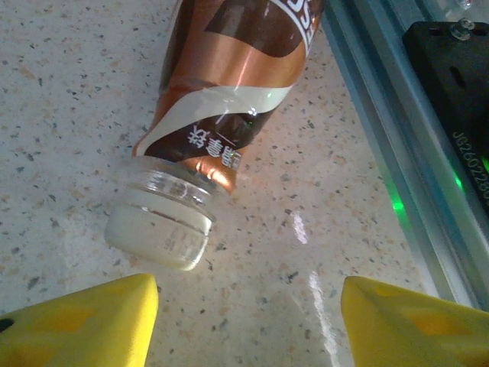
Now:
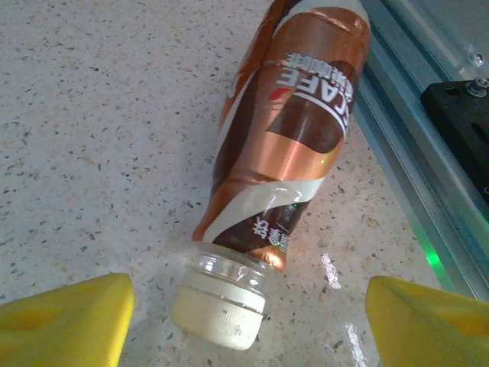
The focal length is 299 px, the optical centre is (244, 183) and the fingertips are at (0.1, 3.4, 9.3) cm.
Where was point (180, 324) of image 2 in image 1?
[122, 245]
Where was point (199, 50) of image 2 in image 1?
out of view
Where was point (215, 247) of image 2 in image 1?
[153, 160]
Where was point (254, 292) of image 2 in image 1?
[198, 211]
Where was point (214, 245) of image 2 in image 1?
[151, 158]
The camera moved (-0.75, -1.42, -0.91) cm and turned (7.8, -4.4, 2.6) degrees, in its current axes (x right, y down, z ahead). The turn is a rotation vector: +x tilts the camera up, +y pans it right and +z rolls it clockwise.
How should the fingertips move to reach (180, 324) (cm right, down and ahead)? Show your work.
Match in image 1: (122, 245)
Lens distortion: small
With the camera's turn undone = (122, 245) rotated by (-7.8, 4.4, -2.6) degrees = (148, 292)
Parallax in x = 148 - 180 = -32 px
Pixels from centre = 148 - 244 = -96 px
Depth = (focal length * move right - pixels from centre * move ahead) / parallax = (299 * (-0.75) - (-96) * (-0.91)) / (-32) = (-224.25 - 87.36) / (-32) = -311.61 / (-32) = 9.7 cm
Right of the camera = (x - centre x) * depth / focal length = (180 - 244) * 9.7 / 299 = -2.1 cm
Down from the camera = (y - centre y) * depth / focal length = (324 - 183) * 9.7 / 299 = 4.6 cm
From the fingertips = (right, down, depth) - fingertips = (-2.1, 4.6, 9.7) - (0.1, 3.4, 9.3) = (-2.2, 1.2, 0.4) cm
Between the fingers? maybe
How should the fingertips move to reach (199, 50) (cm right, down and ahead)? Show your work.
Match in image 1: out of view, so can't triangulate
Depth by eye ≈ 20.4 cm
Right of the camera = (x - centre x) * depth / focal length = (199 - 244) * 20.4 / 299 = -3.1 cm
Down from the camera = (y - centre y) * depth / focal length = (50 - 183) * 20.4 / 299 = -9.1 cm
From the fingertips = (right, down, depth) - fingertips = (-3.1, -9.1, 20.4) - (0.1, 3.4, 9.3) = (-3.2, -12.5, 11.1) cm
Between the fingers? no
